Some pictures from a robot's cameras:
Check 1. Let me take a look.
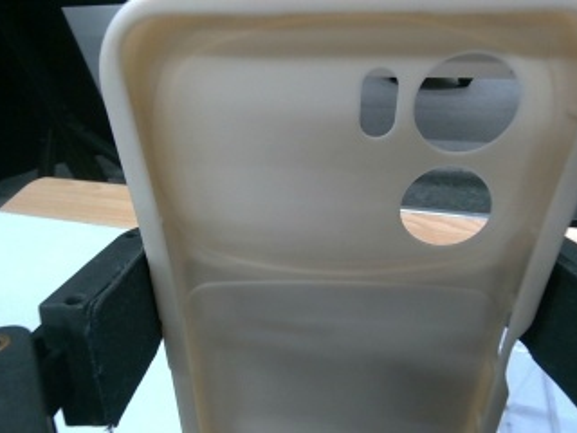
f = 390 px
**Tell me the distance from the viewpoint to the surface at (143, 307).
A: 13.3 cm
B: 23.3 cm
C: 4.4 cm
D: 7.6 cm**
D

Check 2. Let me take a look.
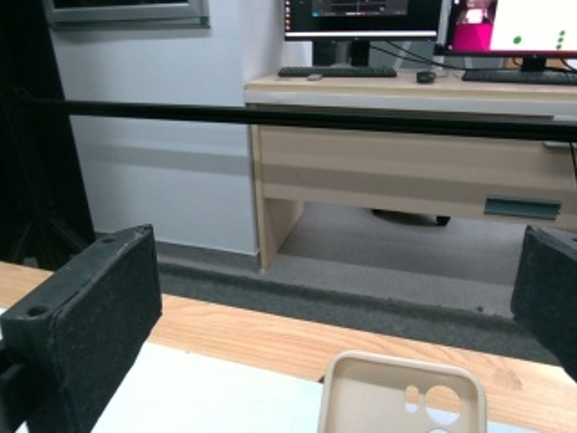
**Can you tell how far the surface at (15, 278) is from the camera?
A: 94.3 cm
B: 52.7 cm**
B

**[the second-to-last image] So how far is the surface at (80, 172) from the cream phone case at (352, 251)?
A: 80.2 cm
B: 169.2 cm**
B

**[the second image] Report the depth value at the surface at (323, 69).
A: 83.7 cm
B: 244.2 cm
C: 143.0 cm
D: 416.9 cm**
C

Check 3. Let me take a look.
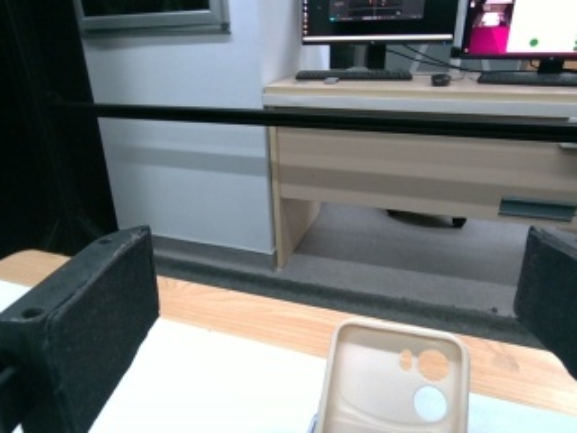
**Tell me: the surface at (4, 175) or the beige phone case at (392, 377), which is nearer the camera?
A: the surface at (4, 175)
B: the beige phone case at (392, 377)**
B

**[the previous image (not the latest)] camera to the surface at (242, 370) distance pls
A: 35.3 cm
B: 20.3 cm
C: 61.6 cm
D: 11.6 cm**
A

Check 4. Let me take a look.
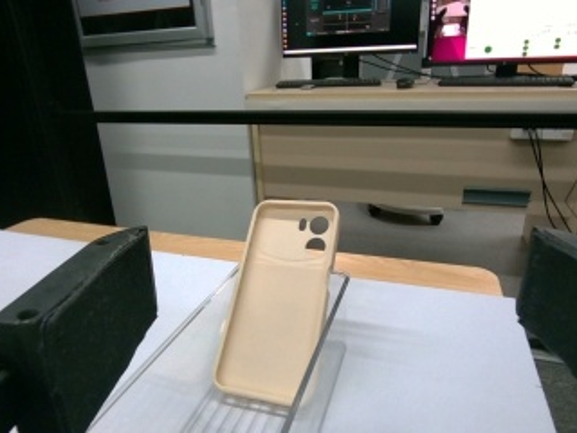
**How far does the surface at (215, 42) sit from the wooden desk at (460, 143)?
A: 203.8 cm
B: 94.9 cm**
B

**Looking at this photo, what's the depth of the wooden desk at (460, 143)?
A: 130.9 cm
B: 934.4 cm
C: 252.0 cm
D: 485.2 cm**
A

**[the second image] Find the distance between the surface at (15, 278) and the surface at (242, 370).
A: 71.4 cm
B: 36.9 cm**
B

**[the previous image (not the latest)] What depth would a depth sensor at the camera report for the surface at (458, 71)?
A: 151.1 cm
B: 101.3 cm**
A

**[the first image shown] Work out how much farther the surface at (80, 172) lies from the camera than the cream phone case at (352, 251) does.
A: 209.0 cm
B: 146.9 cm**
B

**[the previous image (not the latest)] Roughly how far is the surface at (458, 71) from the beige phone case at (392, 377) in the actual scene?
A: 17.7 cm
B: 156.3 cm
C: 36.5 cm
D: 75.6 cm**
B

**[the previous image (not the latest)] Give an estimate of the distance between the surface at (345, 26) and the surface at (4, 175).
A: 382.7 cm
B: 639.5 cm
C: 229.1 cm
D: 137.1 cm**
D

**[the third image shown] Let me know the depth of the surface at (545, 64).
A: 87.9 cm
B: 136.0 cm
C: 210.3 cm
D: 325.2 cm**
B

